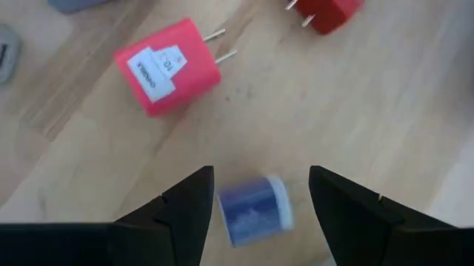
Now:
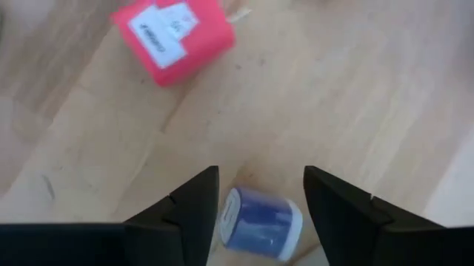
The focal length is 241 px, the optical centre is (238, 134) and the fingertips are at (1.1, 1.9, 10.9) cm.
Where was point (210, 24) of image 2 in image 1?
[198, 64]
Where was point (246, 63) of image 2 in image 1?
[235, 95]
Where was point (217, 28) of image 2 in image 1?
[205, 67]
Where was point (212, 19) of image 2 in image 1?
[201, 60]
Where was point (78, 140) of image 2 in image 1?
[75, 159]
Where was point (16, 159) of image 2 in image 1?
[17, 173]
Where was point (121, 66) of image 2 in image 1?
[118, 96]
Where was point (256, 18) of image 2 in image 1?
[244, 58]
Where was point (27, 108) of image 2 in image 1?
[32, 130]
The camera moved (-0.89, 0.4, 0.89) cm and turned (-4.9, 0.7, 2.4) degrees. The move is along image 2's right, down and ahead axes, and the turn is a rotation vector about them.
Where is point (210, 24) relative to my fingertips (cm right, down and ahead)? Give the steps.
In image 1: (198, 64)
Lens distortion: small
Without the rotation = (198, 64) rotated by (4.9, -0.7, -2.4) degrees = (190, 43)
Shift in x = 190 - 210 = -20 px
Pixels from centre = 190 - 238 = -48 px
Depth = (focal length × move right - pixels from centre × move ahead) / shift = (241 × (-0.89) - (-48) × 0.89) / (-20) = (-214.49 - (-42.72)) / (-20) = -171.77 / (-20) = 8.6 cm
Right of the camera = (x - centre x) × depth / focal length = (210 - 238) × 8.6 / 241 = -1.0 cm
Down from the camera = (y - centre y) × depth / focal length = (24 - 134) × 8.6 / 241 = -3.9 cm
From the fingertips = (right, down, depth) - fingertips = (-1.0, -3.9, 8.6) - (1.1, 1.9, 10.9) = (-2.1, -5.8, -2.3) cm
Would closing now pinch that exact spot? no
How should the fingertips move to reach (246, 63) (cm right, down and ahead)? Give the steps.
In image 1: (235, 95)
Lens distortion: small
Without the rotation = (235, 95) rotated by (4.9, -0.7, -2.4) degrees = (230, 74)
Shift in x = 230 - 246 = -16 px
Pixels from centre = 230 - 238 = -8 px
Depth = (focal length × move right - pixels from centre × move ahead) / shift = (241 × (-0.89) - (-8) × 0.89) / (-16) = (-214.49 - (-7.12)) / (-16) = -207.37 / (-16) = 13.0 cm
Right of the camera = (x - centre x) × depth / focal length = (246 - 238) × 13.0 / 241 = 0.4 cm
Down from the camera = (y - centre y) × depth / focal length = (63 - 134) × 13.0 / 241 = -3.8 cm
From the fingertips = (right, down, depth) - fingertips = (0.4, -3.8, 13.0) - (1.1, 1.9, 10.9) = (-0.7, -5.7, 2.1) cm
Would closing now pinch that exact spot? no
